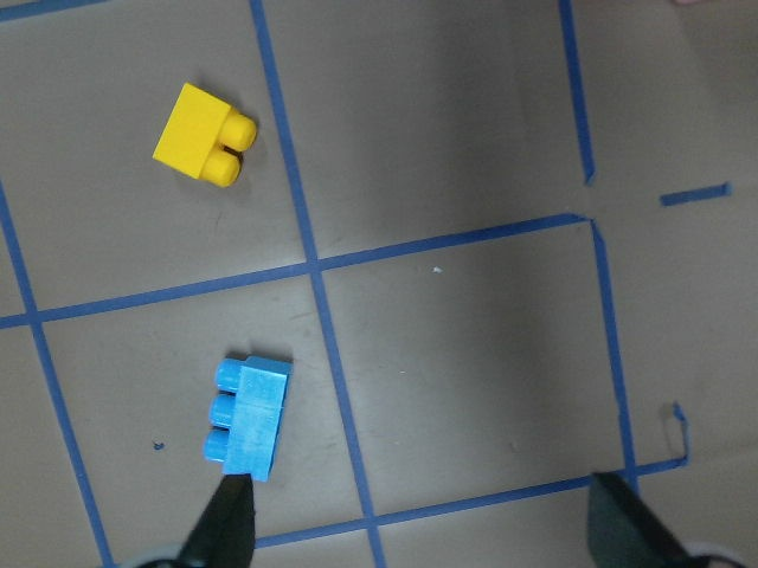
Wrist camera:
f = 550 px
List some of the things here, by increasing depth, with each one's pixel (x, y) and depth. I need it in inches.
- yellow toy block: [199, 134]; 16.0 in
- blue toy block: [245, 417]; 17.6 in

